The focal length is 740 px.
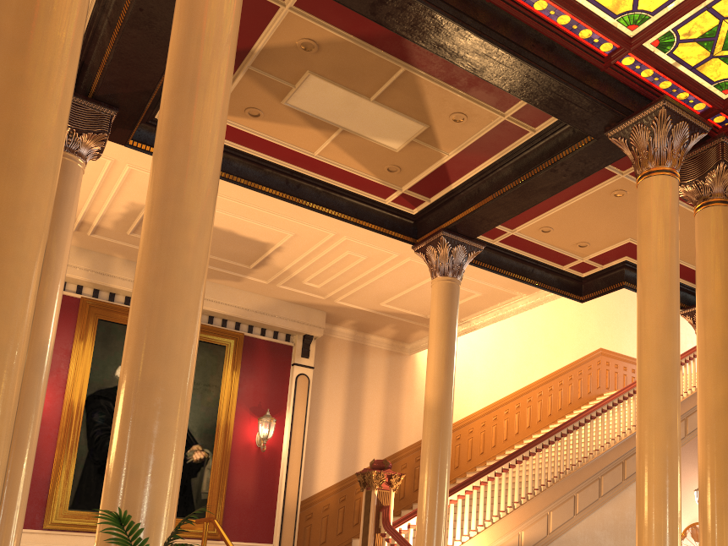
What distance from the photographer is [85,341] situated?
37.6 feet

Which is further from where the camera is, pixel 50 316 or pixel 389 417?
pixel 389 417

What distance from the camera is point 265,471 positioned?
12.2m

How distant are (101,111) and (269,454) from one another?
6739 mm

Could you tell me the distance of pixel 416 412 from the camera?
47.0 ft

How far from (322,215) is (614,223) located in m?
3.68

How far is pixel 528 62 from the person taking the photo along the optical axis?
6.19m

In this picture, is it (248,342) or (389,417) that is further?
(389,417)

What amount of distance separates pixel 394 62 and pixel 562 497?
7.04 m

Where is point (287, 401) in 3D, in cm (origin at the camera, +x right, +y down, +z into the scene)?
(-132, 222, 1280)

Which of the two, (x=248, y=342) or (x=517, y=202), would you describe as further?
(x=248, y=342)

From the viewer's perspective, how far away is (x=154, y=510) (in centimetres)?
346

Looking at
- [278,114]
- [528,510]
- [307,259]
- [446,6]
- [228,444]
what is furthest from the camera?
[228,444]

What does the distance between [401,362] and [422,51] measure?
8609 millimetres

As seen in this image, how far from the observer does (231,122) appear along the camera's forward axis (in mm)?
7935

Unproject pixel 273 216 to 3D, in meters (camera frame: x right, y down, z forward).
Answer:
(-1.17, -0.69, 10.04)

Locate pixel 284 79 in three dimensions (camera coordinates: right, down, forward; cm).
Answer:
(-72, -170, 723)

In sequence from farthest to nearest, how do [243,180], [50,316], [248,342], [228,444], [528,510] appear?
[248,342] > [228,444] > [528,510] > [243,180] > [50,316]

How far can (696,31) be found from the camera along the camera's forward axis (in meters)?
6.07

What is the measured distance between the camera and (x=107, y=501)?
348 cm

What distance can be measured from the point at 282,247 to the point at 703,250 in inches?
237

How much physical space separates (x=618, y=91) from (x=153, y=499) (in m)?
5.21

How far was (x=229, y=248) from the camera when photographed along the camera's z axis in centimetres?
1111
